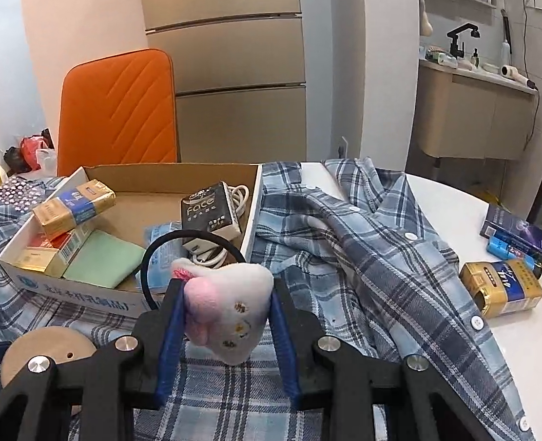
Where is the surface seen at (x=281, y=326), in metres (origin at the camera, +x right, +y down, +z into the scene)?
(0.004, 0.034, 0.093)

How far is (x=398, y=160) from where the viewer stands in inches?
47.72

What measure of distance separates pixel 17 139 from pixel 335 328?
3.509 meters

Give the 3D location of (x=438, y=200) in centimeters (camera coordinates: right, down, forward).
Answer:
(22.0, -2.4, 34.6)

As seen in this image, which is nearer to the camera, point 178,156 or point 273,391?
point 273,391

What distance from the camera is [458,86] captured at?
98.2 centimetres

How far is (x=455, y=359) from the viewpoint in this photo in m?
0.149

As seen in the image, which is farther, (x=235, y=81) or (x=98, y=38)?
(x=98, y=38)

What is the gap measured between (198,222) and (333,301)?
0.426 ft

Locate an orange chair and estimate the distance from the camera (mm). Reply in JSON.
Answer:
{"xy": [117, 109], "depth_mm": 558}

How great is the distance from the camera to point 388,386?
0.222ft

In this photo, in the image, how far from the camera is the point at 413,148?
156.2 cm

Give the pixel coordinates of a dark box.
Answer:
(514, 233)

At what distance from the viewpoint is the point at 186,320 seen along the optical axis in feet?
0.351

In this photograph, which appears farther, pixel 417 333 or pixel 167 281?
pixel 167 281

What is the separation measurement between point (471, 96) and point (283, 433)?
1389 mm

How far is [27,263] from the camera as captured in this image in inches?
8.49

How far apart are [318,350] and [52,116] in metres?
1.927

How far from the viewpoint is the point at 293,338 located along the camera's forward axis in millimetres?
84
